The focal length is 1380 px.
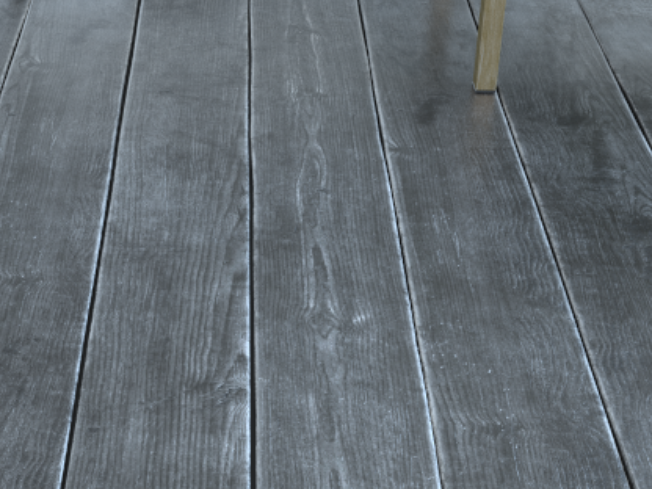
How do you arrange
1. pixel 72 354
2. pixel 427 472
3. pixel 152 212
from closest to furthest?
pixel 427 472 → pixel 72 354 → pixel 152 212

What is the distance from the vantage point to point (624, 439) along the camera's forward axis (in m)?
1.39

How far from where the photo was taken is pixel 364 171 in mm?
1762

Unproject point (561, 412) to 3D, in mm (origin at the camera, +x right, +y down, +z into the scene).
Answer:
(226, 159, 1422)

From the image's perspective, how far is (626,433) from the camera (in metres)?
1.40

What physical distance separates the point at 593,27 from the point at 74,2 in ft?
2.62

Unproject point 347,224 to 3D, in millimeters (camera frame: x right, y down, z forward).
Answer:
(24, -24, 1664)

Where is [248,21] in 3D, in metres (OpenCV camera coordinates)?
(-0.12, -0.35, 2.14)

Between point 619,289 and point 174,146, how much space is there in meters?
0.58

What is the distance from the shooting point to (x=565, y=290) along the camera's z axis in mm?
1596

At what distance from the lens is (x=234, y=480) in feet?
4.33

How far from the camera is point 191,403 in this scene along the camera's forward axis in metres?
1.40

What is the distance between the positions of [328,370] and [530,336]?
0.22m

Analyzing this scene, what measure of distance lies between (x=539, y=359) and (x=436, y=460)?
0.62 feet

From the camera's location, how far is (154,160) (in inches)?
69.2

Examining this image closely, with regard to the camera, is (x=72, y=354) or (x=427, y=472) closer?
(x=427, y=472)

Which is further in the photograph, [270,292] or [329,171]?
[329,171]

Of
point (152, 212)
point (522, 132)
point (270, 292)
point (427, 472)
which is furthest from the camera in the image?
point (522, 132)

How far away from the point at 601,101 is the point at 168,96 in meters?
0.59

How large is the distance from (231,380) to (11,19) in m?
0.88

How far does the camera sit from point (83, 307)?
4.94 ft

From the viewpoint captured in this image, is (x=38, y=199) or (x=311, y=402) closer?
(x=311, y=402)

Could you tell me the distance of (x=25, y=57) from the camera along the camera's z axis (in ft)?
6.45
